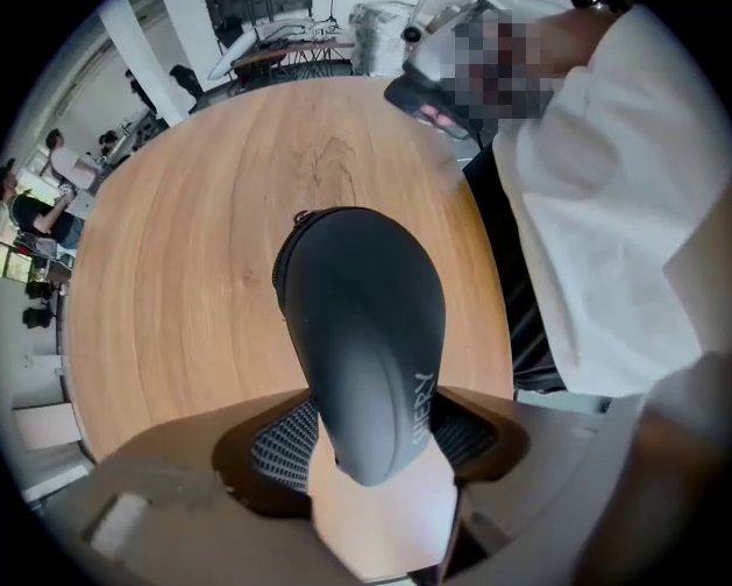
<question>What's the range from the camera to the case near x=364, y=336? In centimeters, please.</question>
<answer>6.0 cm</answer>
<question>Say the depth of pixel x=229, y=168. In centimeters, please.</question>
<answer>16.8 cm</answer>
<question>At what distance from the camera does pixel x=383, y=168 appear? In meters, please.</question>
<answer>0.183 m</answer>
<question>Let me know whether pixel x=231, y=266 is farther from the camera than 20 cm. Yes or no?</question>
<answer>No</answer>
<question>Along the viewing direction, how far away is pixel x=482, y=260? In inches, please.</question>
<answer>6.9 in</answer>
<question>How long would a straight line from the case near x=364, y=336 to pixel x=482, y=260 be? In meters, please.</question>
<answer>0.180 m</answer>
